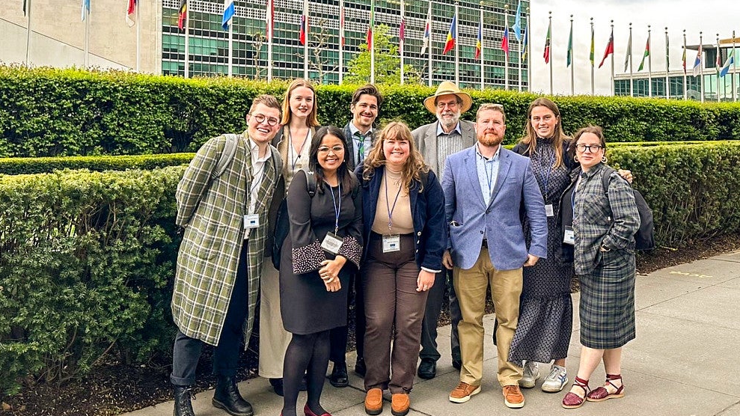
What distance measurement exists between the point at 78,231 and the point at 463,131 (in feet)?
9.64

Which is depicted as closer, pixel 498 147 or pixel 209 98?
pixel 498 147

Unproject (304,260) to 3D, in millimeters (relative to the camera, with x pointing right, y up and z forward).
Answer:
(-386, -309, 4121)

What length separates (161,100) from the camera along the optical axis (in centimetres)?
1186

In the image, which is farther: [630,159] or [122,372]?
[630,159]

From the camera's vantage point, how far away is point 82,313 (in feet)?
13.9

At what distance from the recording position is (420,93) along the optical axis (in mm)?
13888

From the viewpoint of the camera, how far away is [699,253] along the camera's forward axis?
394 inches

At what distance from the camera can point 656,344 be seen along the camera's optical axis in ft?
19.3

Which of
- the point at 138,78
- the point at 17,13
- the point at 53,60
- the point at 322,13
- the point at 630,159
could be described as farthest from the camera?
the point at 322,13

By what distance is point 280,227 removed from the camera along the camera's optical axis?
4.40 metres

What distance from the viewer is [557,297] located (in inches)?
193

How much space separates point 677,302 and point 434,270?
4.07 meters

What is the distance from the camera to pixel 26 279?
3972 millimetres

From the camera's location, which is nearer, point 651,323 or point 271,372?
point 271,372

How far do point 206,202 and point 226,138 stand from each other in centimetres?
42

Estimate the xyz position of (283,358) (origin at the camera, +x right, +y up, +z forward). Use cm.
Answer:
(-55, -97, 453)

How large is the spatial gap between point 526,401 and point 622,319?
33.0 inches

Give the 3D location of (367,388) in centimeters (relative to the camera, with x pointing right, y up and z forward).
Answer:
(-2, -117, 458)

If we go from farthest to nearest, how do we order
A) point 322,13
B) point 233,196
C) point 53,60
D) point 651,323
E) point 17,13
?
point 322,13
point 17,13
point 53,60
point 651,323
point 233,196

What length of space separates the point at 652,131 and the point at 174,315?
16180 millimetres

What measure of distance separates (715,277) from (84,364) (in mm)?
7371

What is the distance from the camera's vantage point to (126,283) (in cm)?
442
